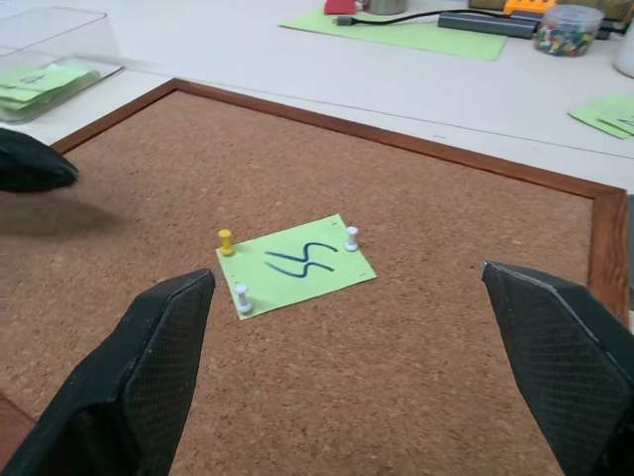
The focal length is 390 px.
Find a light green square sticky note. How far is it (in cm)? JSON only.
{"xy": [300, 263], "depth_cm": 21.4}
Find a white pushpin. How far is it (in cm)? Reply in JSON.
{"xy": [245, 306], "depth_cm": 18.9}
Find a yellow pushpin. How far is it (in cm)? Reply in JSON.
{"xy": [228, 250], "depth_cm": 21.8}
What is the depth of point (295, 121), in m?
0.32
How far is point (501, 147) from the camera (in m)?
0.32
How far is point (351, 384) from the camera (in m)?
0.17
